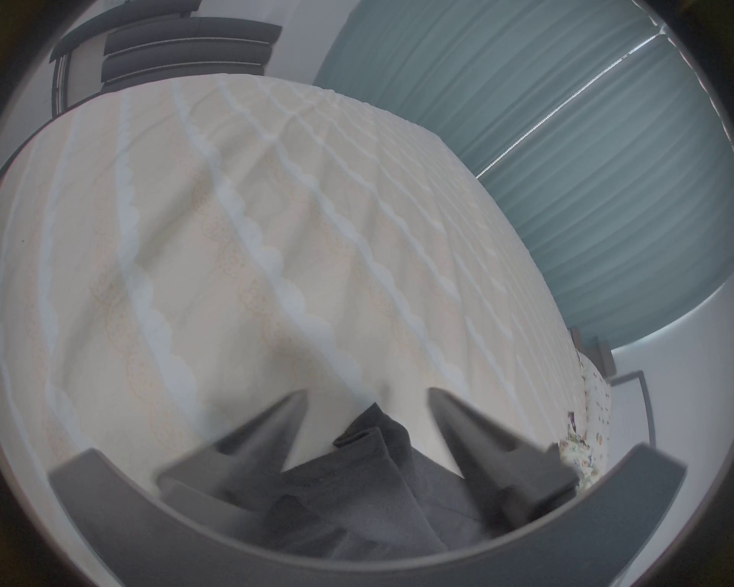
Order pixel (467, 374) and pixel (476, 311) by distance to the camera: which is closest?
pixel (467, 374)

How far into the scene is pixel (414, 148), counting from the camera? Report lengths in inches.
17.3

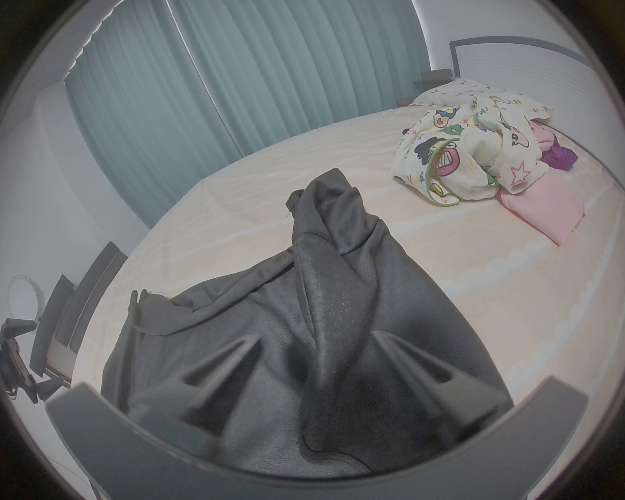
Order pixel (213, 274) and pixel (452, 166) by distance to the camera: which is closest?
pixel (452, 166)

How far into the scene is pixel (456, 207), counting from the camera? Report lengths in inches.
5.7

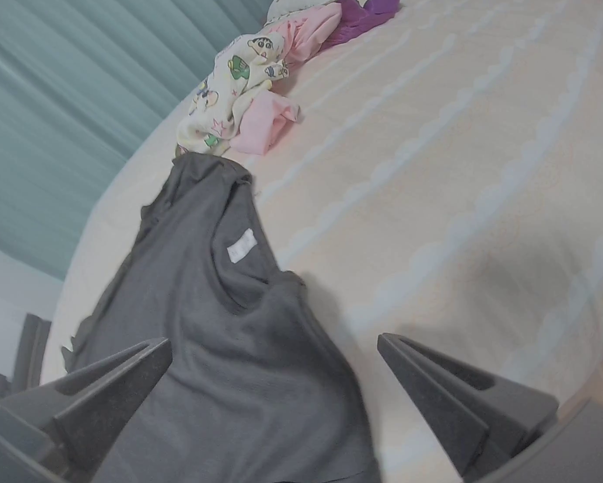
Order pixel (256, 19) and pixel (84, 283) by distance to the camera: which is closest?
pixel (84, 283)

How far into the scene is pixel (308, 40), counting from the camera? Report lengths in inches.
12.3

